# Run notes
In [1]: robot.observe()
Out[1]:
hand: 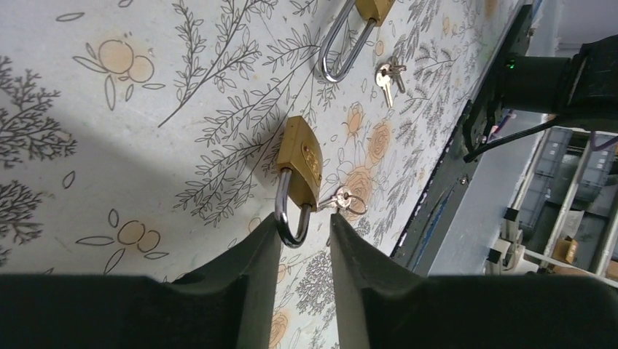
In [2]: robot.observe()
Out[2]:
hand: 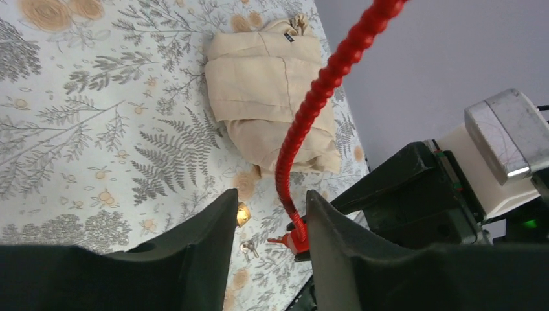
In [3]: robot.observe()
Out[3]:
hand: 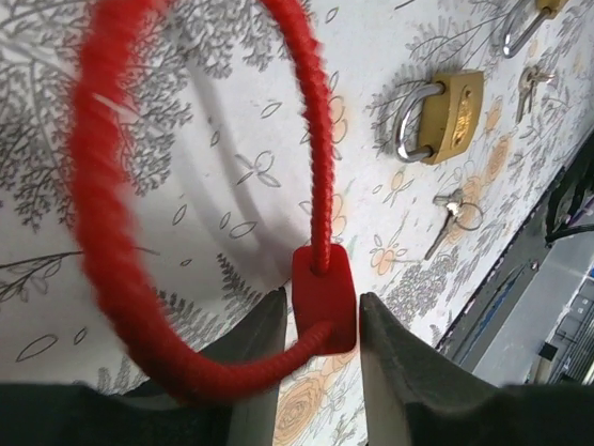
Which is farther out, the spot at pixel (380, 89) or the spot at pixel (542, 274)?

The spot at pixel (542, 274) is further.

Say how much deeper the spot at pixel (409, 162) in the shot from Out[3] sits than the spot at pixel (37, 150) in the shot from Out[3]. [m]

The spot at pixel (409, 162) in the shot from Out[3] sits 0.094 m further back.

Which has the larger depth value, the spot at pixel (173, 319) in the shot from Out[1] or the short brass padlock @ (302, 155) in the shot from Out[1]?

The short brass padlock @ (302, 155) in the shot from Out[1] is the more distant one.

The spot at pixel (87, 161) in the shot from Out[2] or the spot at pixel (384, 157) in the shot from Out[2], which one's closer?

That's the spot at pixel (87, 161) in the shot from Out[2].

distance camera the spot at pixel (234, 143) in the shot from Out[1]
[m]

It's 0.137 m away.

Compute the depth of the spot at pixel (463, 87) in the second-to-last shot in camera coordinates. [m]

Close to 0.573 m.

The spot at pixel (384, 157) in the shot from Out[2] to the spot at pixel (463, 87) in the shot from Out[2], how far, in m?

Approximately 0.254 m.

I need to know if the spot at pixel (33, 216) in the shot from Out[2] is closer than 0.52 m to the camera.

yes

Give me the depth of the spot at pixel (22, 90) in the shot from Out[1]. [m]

It's about 0.083 m away.

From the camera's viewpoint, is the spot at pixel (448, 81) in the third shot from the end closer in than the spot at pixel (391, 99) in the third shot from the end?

no

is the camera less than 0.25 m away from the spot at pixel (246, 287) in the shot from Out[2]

no

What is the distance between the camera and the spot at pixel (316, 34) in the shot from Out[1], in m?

Around 0.154 m.

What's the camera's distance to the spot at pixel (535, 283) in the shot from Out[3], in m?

Approximately 0.507 m.

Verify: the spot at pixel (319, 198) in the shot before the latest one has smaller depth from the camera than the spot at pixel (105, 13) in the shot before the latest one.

yes

